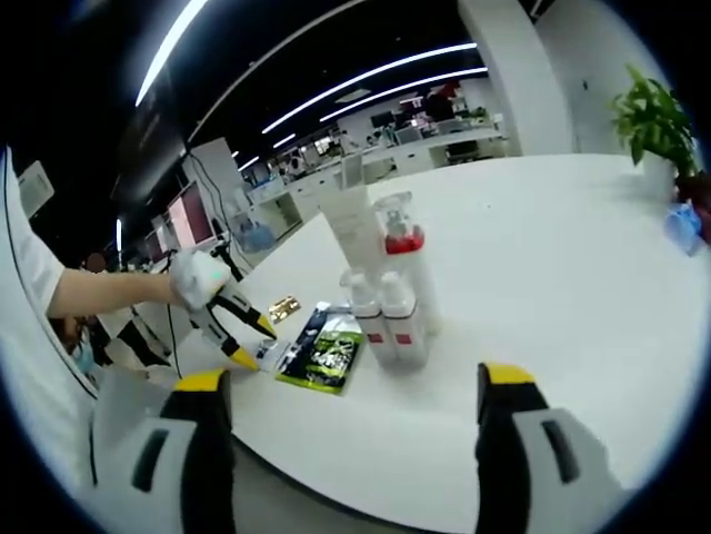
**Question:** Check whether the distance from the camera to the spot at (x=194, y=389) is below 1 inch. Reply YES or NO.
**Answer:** NO

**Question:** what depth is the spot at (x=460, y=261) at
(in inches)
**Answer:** 14.2 inches

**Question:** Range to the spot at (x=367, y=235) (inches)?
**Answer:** 9.2 inches

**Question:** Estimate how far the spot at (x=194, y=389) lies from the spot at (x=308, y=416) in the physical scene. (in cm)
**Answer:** 19.6 centimetres

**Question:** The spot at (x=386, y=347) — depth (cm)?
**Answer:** 23.1 centimetres

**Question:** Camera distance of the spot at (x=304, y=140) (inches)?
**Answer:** 192.7 inches

